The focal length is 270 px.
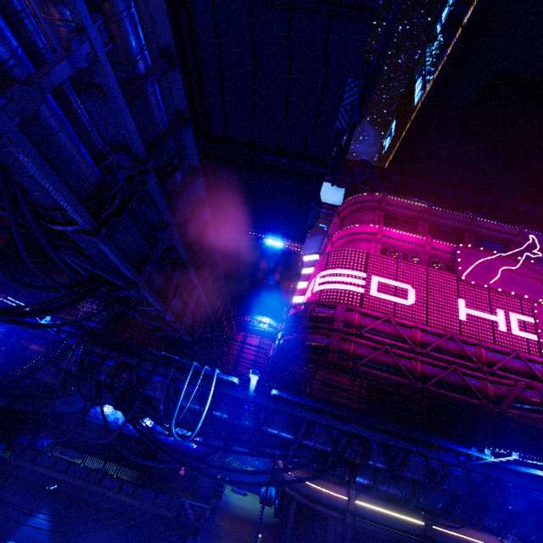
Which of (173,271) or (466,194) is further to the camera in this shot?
(466,194)

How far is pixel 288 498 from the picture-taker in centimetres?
2091

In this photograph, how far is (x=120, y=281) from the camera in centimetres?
753

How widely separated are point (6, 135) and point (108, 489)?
77.6ft

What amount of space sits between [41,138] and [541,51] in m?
63.5

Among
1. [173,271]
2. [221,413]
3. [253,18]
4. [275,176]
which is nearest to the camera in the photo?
[253,18]

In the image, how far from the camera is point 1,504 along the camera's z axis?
17828mm

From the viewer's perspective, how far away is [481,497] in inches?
370

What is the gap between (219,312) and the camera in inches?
797

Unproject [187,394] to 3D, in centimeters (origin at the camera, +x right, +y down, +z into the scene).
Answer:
(-331, 483, 1063)

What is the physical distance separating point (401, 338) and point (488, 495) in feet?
41.3

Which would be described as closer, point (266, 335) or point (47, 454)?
point (47, 454)

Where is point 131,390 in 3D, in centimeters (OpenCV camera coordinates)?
(-524, 445, 1012)

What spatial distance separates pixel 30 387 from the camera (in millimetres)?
20719

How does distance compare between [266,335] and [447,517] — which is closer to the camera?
[447,517]

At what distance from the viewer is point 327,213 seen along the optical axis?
40.2 meters

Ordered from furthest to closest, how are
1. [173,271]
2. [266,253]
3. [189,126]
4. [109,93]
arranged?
[266,253], [173,271], [189,126], [109,93]

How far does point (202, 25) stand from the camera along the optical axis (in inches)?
245

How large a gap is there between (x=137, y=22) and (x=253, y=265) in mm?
11506

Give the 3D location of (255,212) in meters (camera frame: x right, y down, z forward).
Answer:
(-0.67, -2.53, 11.65)

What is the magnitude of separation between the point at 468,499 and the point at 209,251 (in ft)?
48.9

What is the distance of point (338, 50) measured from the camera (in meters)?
6.00

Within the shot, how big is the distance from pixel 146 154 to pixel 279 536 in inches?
1035
